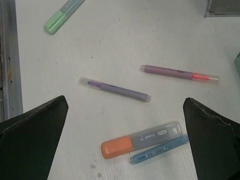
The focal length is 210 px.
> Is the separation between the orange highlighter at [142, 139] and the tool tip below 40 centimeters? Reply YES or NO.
YES
